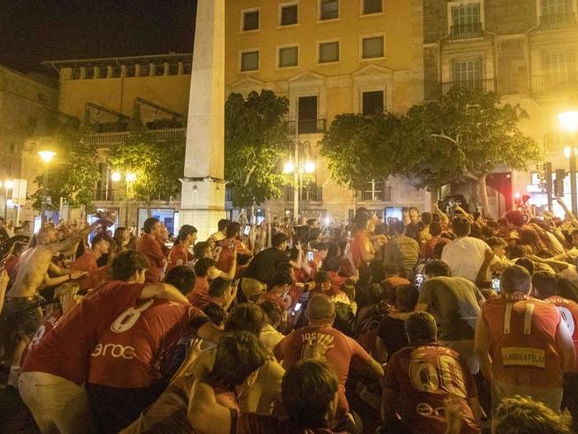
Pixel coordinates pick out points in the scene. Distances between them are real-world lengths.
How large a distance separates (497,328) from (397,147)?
22570 mm

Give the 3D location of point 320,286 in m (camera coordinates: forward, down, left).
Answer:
(5.87, 0.88, -0.41)

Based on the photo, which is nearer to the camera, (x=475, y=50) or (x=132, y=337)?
(x=132, y=337)

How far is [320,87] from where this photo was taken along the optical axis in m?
30.8

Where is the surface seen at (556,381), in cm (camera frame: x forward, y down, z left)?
(343, 122, -199)

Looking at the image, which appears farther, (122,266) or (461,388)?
(122,266)

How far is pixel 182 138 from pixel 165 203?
5.12 m

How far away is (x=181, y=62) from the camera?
3877cm

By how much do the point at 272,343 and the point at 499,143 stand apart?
72.3 ft

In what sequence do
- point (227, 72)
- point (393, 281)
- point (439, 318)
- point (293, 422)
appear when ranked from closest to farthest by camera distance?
point (293, 422) < point (439, 318) < point (393, 281) < point (227, 72)

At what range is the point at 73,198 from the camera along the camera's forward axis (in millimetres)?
31809

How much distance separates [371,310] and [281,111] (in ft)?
79.2

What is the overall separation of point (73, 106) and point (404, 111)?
95.3 feet

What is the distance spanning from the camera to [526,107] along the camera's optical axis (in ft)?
85.6

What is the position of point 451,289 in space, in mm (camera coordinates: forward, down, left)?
(4575, 721, -1612)

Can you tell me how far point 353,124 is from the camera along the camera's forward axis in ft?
89.0

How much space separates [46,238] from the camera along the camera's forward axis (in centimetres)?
650

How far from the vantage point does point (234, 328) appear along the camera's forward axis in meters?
3.12

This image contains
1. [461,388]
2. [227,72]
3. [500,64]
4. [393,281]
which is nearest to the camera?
[461,388]

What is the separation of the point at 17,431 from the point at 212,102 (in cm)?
891

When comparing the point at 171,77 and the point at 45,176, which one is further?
the point at 171,77

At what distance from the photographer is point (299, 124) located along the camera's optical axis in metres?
31.2

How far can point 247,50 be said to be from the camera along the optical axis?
32880mm
